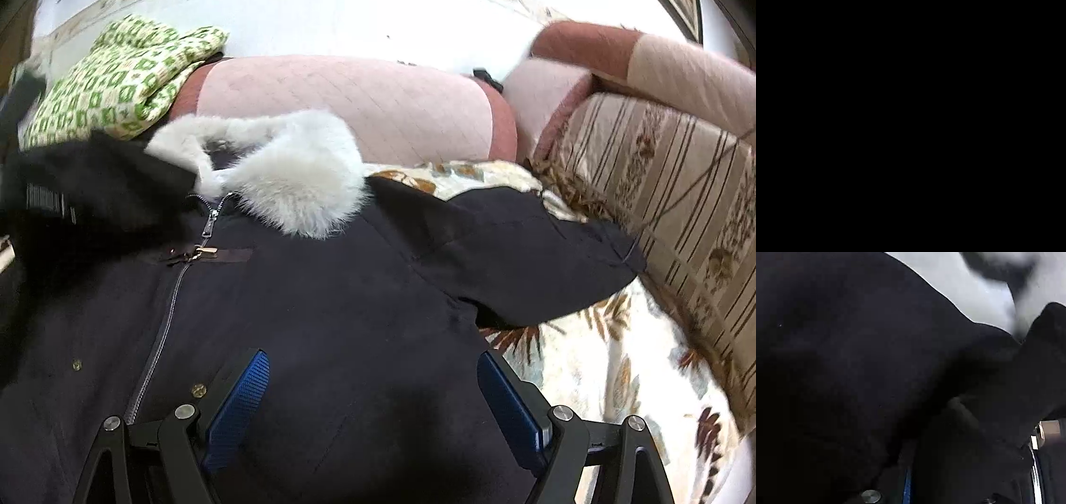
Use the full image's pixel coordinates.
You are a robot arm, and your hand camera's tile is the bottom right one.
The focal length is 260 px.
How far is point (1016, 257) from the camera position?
0.279 meters

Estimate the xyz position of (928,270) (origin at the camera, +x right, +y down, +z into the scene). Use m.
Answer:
(0.014, -0.092, 0.209)

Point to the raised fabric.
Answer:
(763, 351)

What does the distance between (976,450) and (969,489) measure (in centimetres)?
1.4

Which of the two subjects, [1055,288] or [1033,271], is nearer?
[1055,288]

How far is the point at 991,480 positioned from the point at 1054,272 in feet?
0.843

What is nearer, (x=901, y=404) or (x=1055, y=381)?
(x=1055, y=381)

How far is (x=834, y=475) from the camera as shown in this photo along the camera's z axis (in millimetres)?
108

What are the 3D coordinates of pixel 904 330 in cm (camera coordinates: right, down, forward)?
(-0.3, -2.3, 12.8)

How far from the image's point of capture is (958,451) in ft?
0.297

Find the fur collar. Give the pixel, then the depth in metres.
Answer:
(953, 267), 0.220 metres

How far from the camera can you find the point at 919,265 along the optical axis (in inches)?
8.27

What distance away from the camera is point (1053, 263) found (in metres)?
0.249

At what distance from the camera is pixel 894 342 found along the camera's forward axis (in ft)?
0.410

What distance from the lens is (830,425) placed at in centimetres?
11.2

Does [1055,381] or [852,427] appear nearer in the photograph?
[1055,381]

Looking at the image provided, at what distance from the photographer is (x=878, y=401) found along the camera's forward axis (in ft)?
0.387
